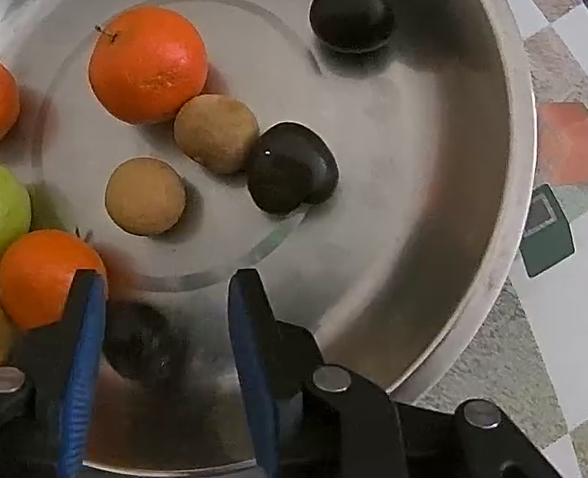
Distance of the surface at (x=543, y=129) from the lens?
A. 0.228 m
B. 0.158 m
C. 0.109 m
B.
How far is the surface at (x=470, y=62) away from the surface at (x=113, y=22)?
A. 0.213 m
B. 0.114 m
B.
How far does the surface at (x=578, y=178) lie from the point of view of this shot?
A. 0.154 m
B. 0.306 m
C. 0.217 m
D. 0.110 m
A.
Judging by depth only, is the surface at (x=126, y=306) nearer to the viewer than the surface at (x=407, y=392)?
A. Yes
B. No
B.
